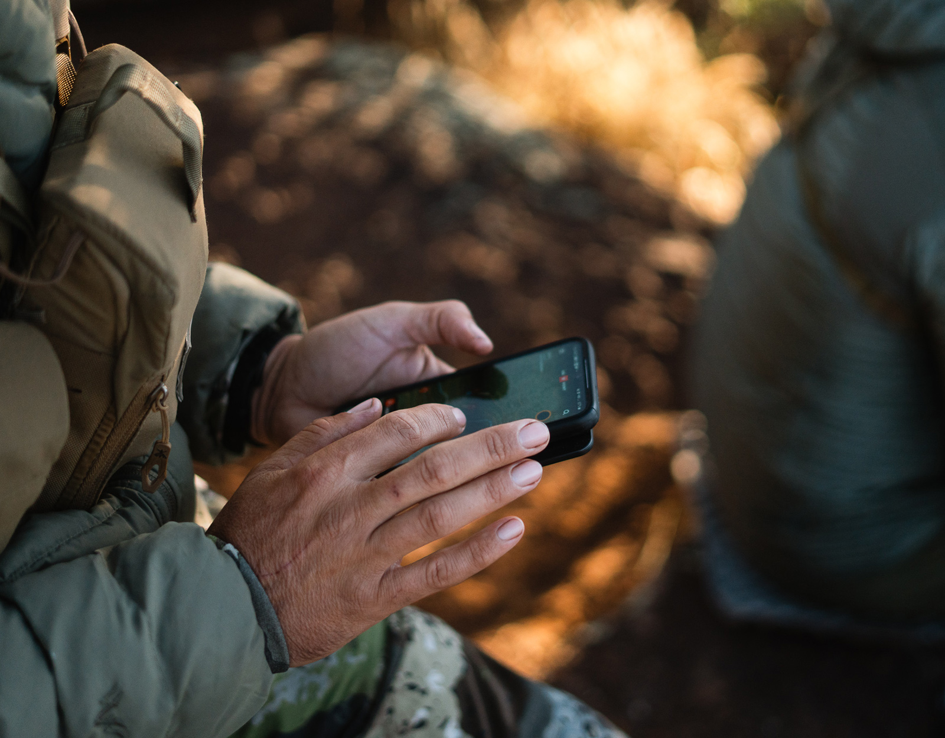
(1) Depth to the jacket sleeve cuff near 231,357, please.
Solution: Approx. 66.2 centimeters
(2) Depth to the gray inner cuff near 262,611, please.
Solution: Approx. 50.3 centimeters
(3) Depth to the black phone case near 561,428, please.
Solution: Approx. 56.9 centimeters
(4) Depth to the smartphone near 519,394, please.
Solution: Approx. 62.6 centimeters
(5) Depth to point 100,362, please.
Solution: Approx. 48.2 centimeters
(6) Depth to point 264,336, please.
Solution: Approx. 69.4 centimeters
